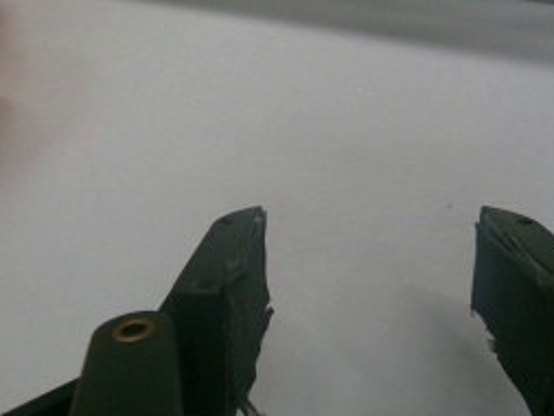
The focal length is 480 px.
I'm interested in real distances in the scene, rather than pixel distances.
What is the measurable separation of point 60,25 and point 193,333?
0.702 ft

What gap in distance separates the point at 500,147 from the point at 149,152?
0.119 m

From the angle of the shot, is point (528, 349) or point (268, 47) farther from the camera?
point (268, 47)

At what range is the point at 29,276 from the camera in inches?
5.99

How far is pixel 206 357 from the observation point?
0.234 ft

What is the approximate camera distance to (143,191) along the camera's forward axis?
0.536ft

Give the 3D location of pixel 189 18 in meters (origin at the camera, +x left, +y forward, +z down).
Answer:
(0.038, 0.220, -0.085)

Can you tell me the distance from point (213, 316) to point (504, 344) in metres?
0.050

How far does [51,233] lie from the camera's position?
160 millimetres

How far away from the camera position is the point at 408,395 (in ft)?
0.358

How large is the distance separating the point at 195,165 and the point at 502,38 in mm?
124

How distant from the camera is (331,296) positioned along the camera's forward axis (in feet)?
0.419

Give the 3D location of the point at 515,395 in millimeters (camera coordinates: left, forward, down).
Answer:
(-55, 104, 44)

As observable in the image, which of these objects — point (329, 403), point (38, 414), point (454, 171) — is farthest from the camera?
point (454, 171)

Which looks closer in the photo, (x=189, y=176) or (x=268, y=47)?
(x=189, y=176)

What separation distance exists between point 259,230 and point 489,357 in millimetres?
66

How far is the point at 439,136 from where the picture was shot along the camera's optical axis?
0.500 feet

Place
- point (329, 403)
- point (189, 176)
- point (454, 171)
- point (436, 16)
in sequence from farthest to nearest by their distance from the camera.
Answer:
point (436, 16) → point (189, 176) → point (454, 171) → point (329, 403)

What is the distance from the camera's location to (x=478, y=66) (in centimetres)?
16.8

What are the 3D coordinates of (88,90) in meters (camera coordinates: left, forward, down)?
(0.075, 0.201, -0.047)

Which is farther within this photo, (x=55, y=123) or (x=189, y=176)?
(x=55, y=123)

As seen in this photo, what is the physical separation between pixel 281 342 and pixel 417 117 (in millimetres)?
88

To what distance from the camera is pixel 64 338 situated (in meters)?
0.137
